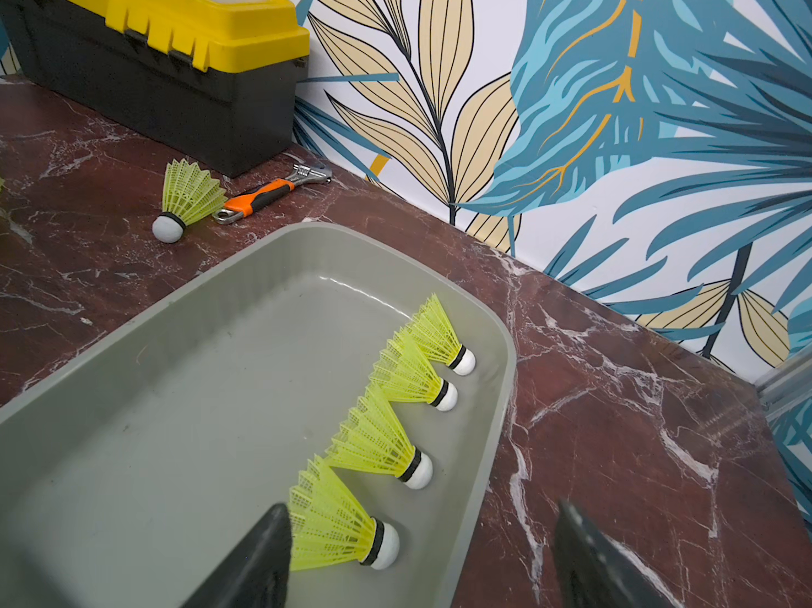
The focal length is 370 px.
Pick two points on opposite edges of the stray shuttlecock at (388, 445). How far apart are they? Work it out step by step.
Actual span ≈ 8.2 cm
Opposite edges: (345, 420), (432, 471)
Span in pixels = sqrt((432 - 345)^2 + (471 - 420)^2) = 101 px
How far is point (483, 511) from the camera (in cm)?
30.2
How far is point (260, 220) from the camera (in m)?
0.462
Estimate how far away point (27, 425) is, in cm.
21.1
